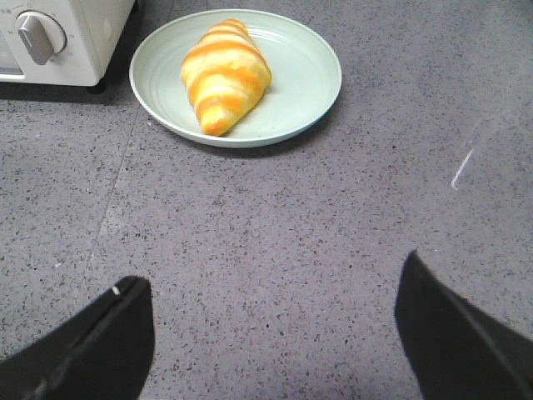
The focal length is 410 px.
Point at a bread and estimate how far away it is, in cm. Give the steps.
Pixel: (226, 77)
Edges: (201, 38), (244, 114)
Apparent size = √((244 − 201)² + (114 − 38)²) = 87 px
Physical size ≈ 8.3 cm
Depth = focal length × physical size / apparent size = 410 × 8.3 / 87 = 39.1 cm
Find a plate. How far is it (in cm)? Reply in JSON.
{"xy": [304, 64], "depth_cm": 42.2}
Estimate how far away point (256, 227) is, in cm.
31.4
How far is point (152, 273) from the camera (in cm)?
28.8
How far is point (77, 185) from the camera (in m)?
0.331
